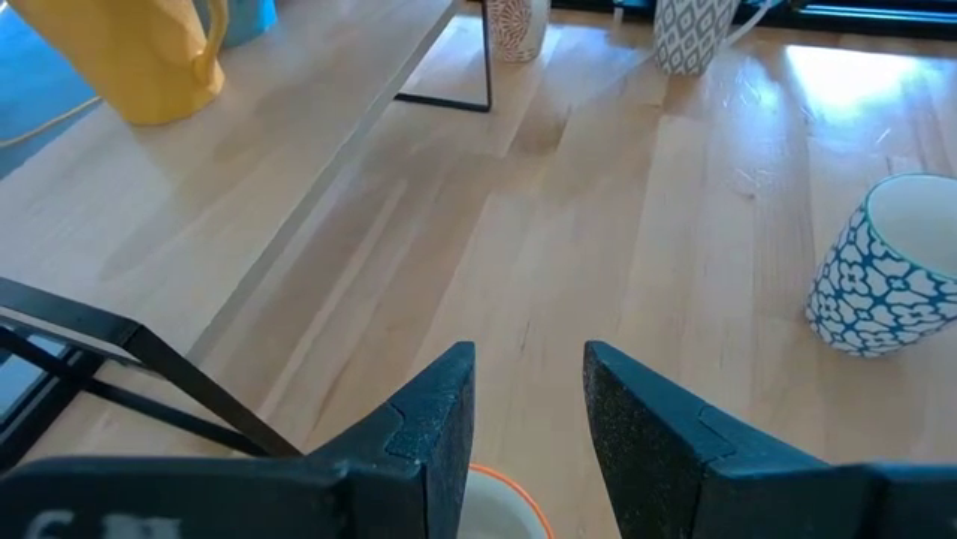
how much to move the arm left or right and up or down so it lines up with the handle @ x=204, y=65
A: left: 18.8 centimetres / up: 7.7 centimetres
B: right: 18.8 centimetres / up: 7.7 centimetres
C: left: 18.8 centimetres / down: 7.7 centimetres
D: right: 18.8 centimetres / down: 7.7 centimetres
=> A
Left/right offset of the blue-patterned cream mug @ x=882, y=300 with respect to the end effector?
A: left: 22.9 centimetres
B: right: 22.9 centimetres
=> B
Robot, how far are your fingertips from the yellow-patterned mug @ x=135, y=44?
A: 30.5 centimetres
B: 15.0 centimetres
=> A
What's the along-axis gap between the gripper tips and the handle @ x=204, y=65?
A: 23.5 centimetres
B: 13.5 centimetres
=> A
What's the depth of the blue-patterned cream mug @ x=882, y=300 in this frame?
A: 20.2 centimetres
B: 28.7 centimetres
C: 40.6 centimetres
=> B
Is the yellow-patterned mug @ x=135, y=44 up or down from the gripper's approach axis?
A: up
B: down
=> A
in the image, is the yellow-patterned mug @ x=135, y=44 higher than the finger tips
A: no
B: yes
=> B
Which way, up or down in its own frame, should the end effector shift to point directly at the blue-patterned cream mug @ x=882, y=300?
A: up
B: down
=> B
